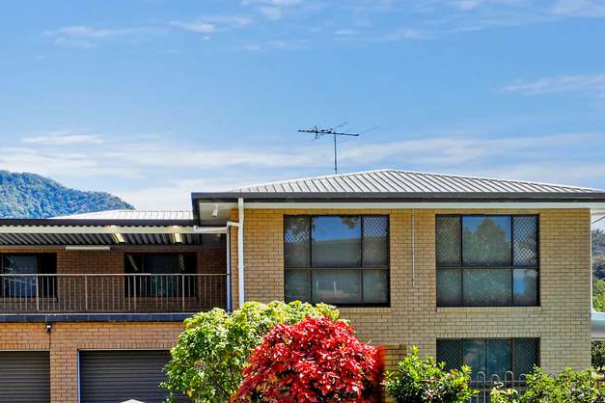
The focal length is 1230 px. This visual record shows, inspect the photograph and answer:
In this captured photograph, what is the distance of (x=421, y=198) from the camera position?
26.3m

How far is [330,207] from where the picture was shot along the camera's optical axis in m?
26.9

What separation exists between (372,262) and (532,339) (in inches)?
155

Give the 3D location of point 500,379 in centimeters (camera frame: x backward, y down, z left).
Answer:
(-2692, 386, -430)

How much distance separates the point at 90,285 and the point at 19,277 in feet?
7.71

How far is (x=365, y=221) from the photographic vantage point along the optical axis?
27.3 meters

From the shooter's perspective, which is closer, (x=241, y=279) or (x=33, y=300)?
(x=241, y=279)

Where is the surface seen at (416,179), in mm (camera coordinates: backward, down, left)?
(-28761, -511, -2667)

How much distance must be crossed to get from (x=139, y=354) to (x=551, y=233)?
9639 mm

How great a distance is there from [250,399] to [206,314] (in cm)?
297

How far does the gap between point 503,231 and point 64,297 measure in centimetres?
1163

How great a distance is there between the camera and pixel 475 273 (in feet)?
90.2

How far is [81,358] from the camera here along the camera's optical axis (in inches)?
1092

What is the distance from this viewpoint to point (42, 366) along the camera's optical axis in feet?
91.2

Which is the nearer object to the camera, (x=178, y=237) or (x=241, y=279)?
(x=241, y=279)

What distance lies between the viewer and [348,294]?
27236 millimetres

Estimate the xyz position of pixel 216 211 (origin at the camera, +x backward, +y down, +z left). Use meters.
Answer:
(-27.47, 0.22, 1.92)

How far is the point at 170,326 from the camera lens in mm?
27707

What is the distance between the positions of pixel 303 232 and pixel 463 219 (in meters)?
3.60

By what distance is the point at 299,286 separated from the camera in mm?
27246
